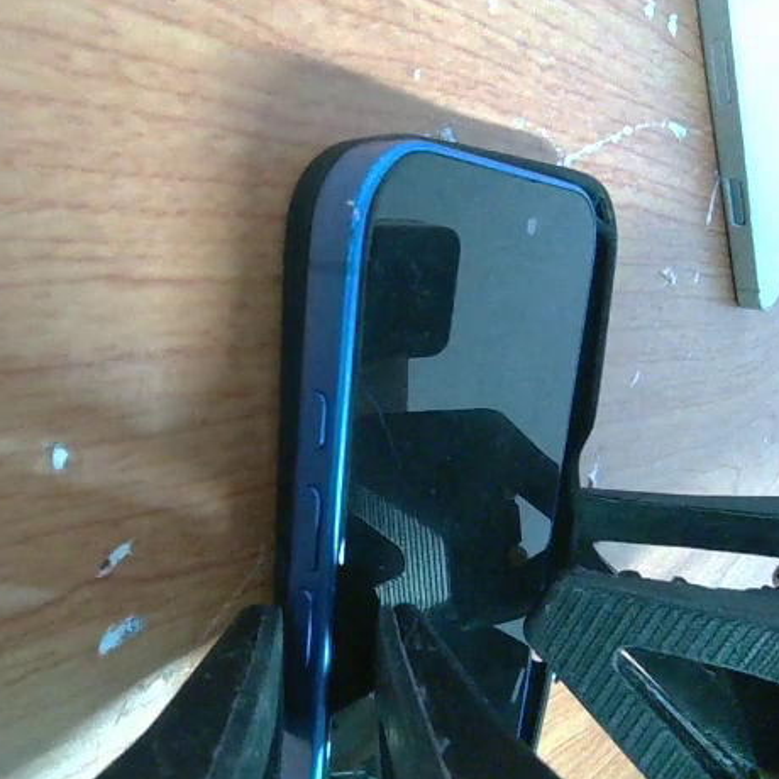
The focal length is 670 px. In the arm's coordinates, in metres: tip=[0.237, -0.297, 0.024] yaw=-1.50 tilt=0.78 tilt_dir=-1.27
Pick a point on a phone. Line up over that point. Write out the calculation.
Phone: pixel (447, 266)
Going straight down, the gripper lands at: (329, 646)
Error right in the image ≈ 0.024 m
Error up in the image ≈ 0.051 m
Image right, in the arm's axes = (cos(yaw), sin(yaw)) = (cos(-1.50), sin(-1.50)) = (0.071, -0.997)
Image up, in the arm's axes = (-sin(yaw), cos(yaw)) = (0.997, 0.071)
Move = error right × image right + error up × image up = 0.024 × (0.071, -0.997) + 0.051 × (0.997, 0.071) = (0.053, -0.020) m
New position = tip + move = (0.237, -0.297) + (0.053, -0.020) = (0.290, -0.317) m
Distance to move = √(0.053² + (-0.020)²) = 0.057 m
Already lined up (within 0.02 m)? 0.057 ≥ 0.02, so no
